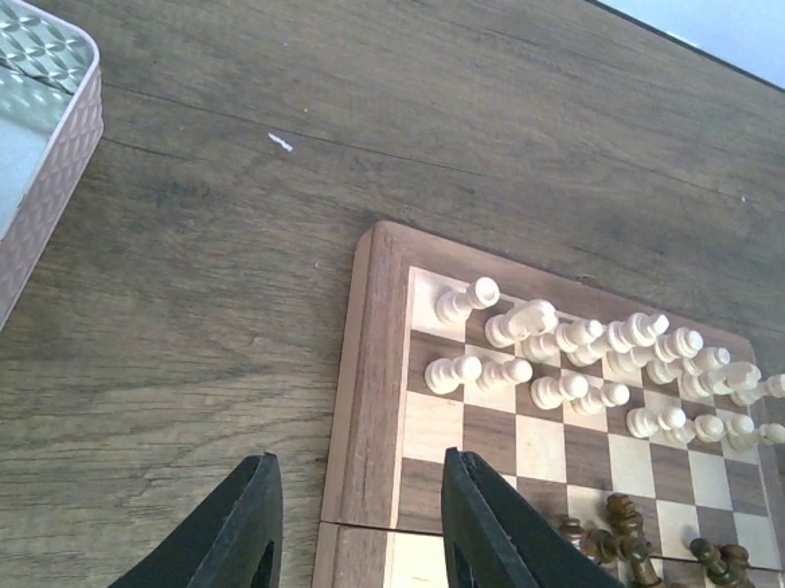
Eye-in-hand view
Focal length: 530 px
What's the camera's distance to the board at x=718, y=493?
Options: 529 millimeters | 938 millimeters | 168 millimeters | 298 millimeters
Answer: 298 millimeters
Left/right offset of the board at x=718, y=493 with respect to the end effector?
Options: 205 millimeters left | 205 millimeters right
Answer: 205 millimeters right
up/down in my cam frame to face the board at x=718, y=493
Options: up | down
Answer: down
